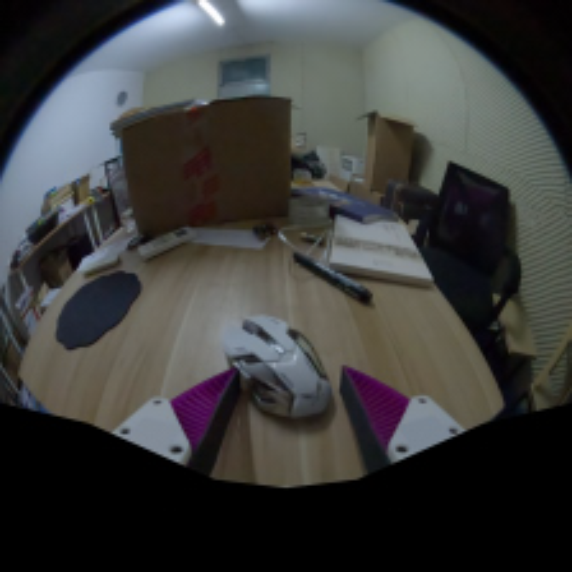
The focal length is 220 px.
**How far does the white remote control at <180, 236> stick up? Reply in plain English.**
It's 1.9 cm tall.

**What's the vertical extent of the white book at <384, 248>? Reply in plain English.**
Its top is 1.9 cm up.

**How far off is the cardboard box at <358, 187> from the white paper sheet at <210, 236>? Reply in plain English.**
It comes to 213.8 cm.

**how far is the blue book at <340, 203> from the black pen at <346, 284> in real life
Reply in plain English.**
Around 33.8 cm.

